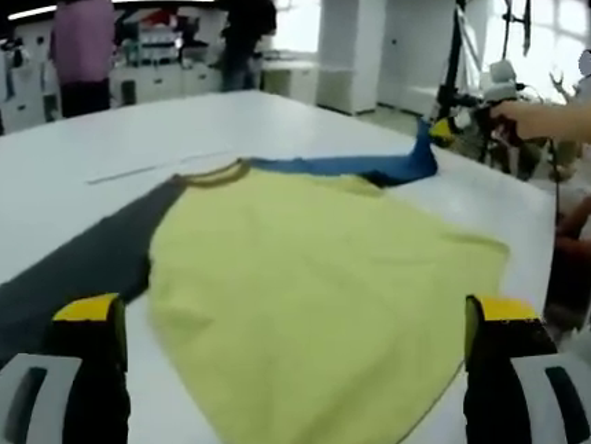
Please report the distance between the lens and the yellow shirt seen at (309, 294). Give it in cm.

Its depth is about 26.1 cm.

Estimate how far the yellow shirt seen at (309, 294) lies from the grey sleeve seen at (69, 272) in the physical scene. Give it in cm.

Somewhere around 24.6 cm.

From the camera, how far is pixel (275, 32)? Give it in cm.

I'd estimate 216.8 cm.

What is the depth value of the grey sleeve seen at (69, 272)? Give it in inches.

9.2 in from the camera.

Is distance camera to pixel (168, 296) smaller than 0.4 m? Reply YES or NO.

YES

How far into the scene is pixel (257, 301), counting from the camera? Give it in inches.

I'd say 9.8 in.

